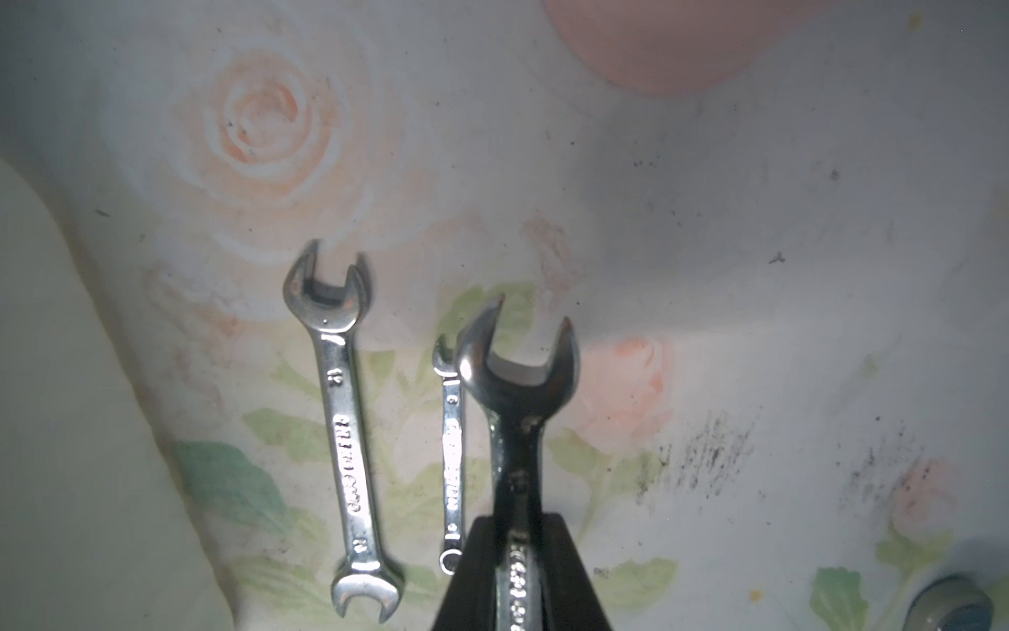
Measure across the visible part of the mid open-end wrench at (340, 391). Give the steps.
True size ≈ 14.4 cm
Edge pixels: (316, 241), (374, 598)
Size in pixels = √((374 − 316)² + (598 − 241)²) = 362 px
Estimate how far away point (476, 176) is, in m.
0.120
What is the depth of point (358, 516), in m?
0.147
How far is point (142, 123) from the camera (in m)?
0.111
